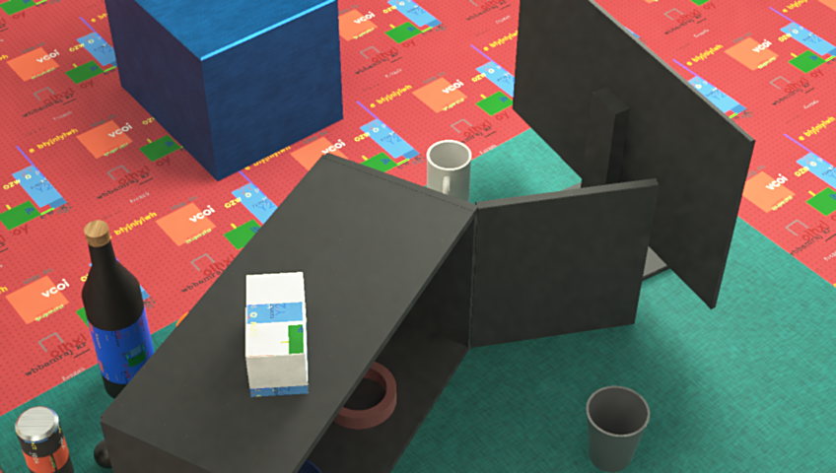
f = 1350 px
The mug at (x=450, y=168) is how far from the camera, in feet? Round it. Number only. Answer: 7
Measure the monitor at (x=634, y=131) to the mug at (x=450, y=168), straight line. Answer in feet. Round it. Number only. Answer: 1
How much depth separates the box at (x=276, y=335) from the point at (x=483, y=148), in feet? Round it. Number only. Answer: 6
